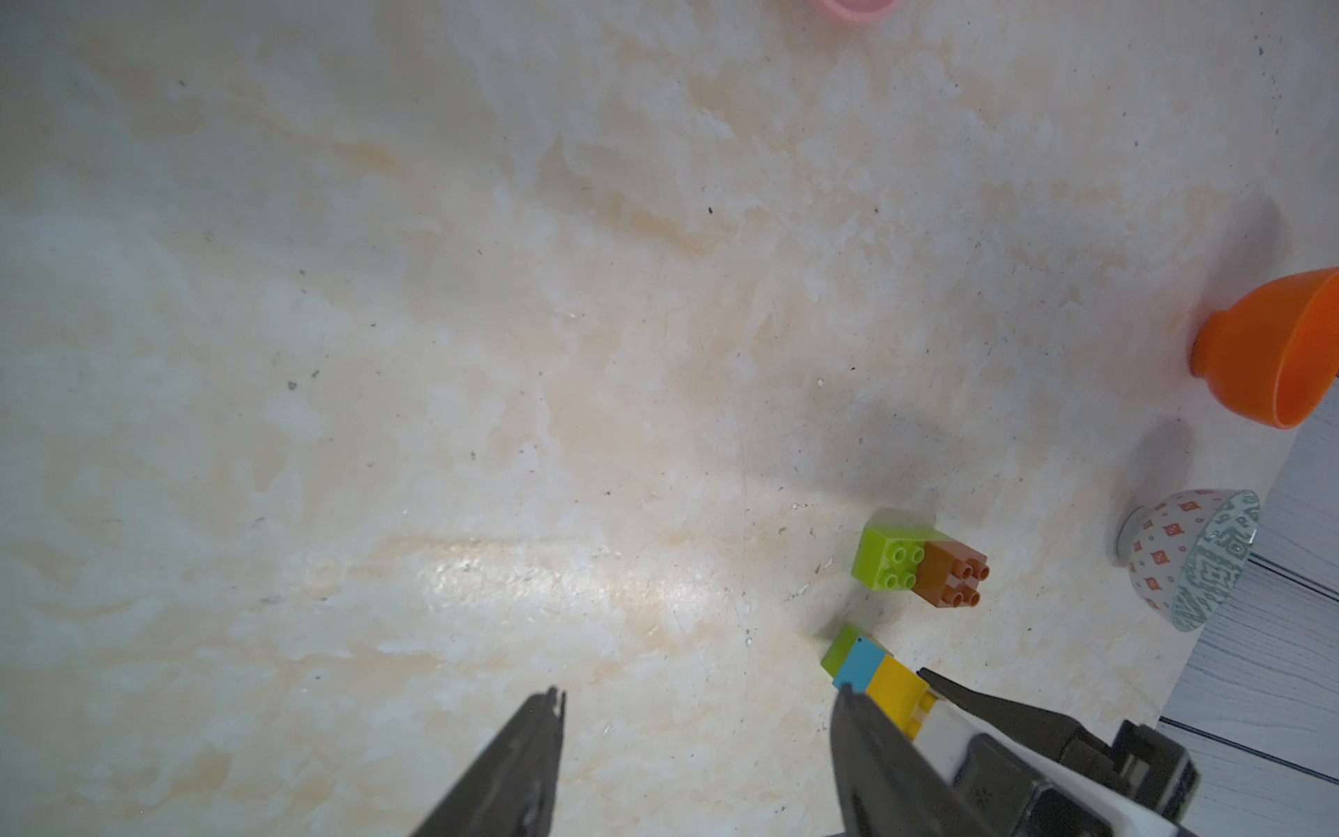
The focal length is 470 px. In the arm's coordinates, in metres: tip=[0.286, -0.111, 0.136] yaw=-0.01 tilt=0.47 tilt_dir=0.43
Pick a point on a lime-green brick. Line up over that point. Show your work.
Lime-green brick: pixel (890, 553)
Going straight down, the gripper lands at: (563, 489)
Offset right in the image: about 0.178 m
Offset up in the image: about -0.058 m
Image right, in the arm's axes = (cos(yaw), sin(yaw)) = (cos(-0.01), sin(-0.01)) = (1.000, -0.010)
Image up, in the arm's axes = (-sin(yaw), cos(yaw)) = (0.010, 1.000)
Move = offset right * image right + offset up * image up = 0.178 * (1.000, -0.010) + (-0.058) * (0.010, 1.000) = (0.177, -0.060) m
New position = tip + move = (0.286, -0.111) + (0.177, -0.060) = (0.463, -0.171) m
Distance to move = sqrt(0.177^2 + (-0.060)^2) = 0.187 m
Lined up to begin with (within 0.02 m)? 0.187 >= 0.02, so no
